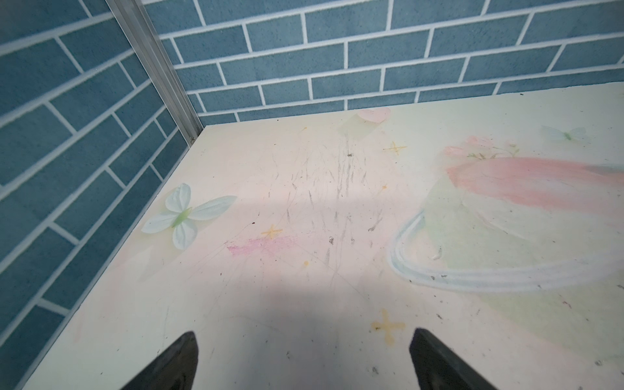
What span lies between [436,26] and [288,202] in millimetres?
322

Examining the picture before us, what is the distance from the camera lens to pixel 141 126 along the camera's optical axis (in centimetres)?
37.7

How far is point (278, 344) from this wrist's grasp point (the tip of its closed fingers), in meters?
0.09

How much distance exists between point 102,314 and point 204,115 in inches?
14.52

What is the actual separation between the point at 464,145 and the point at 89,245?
1.669 feet

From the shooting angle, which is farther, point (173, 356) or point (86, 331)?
point (86, 331)

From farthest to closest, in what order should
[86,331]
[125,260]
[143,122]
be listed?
1. [143,122]
2. [125,260]
3. [86,331]

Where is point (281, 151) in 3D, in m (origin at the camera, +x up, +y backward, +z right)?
(0.088, -0.336, -0.035)

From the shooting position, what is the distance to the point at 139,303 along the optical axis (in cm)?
21.1

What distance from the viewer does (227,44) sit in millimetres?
354

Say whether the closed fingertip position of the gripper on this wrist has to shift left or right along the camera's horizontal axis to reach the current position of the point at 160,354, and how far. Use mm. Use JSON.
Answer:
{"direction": "left", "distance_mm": 114}

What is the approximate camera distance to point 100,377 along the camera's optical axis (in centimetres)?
17.4

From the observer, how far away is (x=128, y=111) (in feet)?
1.16

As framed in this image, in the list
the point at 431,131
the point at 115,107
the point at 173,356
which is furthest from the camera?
the point at 115,107

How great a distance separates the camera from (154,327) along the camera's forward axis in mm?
193

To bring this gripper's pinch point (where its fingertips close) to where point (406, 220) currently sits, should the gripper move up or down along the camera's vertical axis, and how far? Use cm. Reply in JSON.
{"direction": "up", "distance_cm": 4.4}

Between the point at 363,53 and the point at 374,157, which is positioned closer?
the point at 374,157

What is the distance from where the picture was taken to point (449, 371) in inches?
2.48

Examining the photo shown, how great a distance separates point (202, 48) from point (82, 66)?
0.526 feet

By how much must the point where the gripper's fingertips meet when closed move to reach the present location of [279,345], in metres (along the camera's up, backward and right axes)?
(-0.044, -0.074, -0.017)

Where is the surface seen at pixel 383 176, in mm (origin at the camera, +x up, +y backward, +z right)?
(41, -268, 97)

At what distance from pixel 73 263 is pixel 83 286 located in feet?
0.10

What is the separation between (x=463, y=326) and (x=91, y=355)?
0.30m

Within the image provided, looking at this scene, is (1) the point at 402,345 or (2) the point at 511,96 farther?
(2) the point at 511,96

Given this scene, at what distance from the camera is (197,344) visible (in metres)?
0.08

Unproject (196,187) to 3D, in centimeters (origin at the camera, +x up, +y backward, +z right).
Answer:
(3.4, -31.2, -15.3)

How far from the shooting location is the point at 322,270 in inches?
7.98
